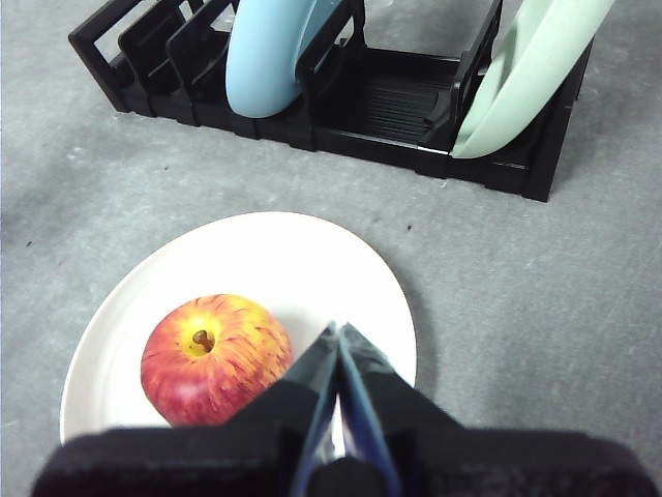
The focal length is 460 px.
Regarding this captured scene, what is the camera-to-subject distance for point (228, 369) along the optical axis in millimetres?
212

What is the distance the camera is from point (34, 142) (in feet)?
1.46

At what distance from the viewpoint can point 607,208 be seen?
0.30m

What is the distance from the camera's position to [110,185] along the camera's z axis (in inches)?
15.52

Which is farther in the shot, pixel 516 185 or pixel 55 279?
pixel 55 279

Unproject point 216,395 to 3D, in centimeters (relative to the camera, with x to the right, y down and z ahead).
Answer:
(-5.4, 6.5, 20.6)

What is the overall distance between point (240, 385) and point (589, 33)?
220 millimetres

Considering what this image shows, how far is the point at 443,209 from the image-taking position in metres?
0.32

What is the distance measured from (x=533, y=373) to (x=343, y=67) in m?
0.28

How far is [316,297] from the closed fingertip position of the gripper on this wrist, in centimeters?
16.3

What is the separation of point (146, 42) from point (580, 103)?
1.204ft

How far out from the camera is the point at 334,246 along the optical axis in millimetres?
296

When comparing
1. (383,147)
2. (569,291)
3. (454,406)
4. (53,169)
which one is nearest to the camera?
(454,406)

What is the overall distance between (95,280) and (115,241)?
0.03m

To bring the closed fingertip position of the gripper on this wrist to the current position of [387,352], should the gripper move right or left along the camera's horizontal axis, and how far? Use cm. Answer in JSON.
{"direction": "right", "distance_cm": 2.7}

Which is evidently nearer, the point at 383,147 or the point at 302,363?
the point at 302,363

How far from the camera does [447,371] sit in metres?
0.26

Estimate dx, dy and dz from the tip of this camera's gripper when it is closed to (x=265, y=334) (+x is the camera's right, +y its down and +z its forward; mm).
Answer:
(-36, 17, 93)

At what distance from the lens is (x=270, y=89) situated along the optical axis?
0.32 meters

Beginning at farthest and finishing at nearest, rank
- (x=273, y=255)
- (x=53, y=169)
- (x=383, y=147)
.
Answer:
1. (x=53, y=169)
2. (x=383, y=147)
3. (x=273, y=255)

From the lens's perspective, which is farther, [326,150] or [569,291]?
[326,150]

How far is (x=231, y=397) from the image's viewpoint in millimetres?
207

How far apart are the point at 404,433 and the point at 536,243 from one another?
261mm

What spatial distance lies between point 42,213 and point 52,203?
0.038ft

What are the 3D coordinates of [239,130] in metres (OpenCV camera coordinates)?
(-0.085, -0.100, 0.399)

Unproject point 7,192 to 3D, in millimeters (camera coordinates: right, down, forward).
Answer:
(-291, -49, 411)

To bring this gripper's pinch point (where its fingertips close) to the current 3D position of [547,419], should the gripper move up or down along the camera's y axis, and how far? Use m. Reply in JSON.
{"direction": "down", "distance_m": 0.062}
